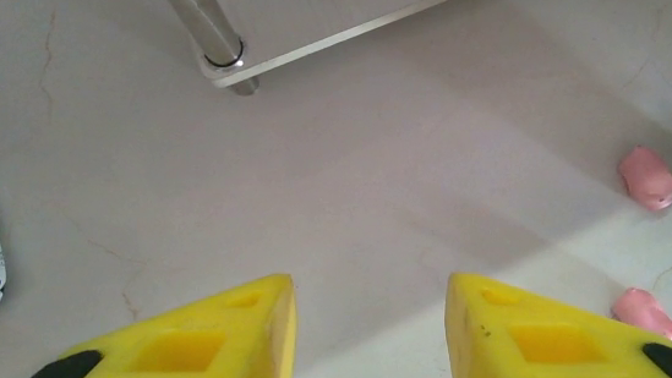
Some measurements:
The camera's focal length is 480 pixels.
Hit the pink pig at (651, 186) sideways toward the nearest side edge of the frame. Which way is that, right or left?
right

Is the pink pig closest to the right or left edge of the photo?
right

